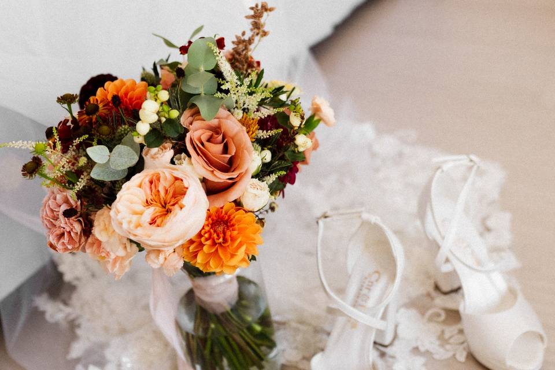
Prompt: The blush rose bloom located at (219, 154) from the green leaf located at (107, 172), distance? Tell me briefly.
Response: They're about 105 millimeters apart.

Prompt: How far from the camera would you say the green leaf located at (107, 172) is? Tell me briefly.
Response: 666 millimeters.

Prompt: Would the blush rose bloom located at (219, 154) be more than 1000 millimeters from the camera in this shot?
Response: no

Prompt: how far is the point at (70, 70) from the point at (111, 248) in real life
Tell me briefly.
Response: It's about 403 millimeters.

Prompt: How much further from the camera does the point at (70, 70) appear to be than the point at (137, 196)? Tell me briefly.
Response: I'd say 350 millimeters.

Prompt: Compute the depth of the point at (111, 248) in camera coordinates. Tell me briefly.
Response: About 679 millimeters.

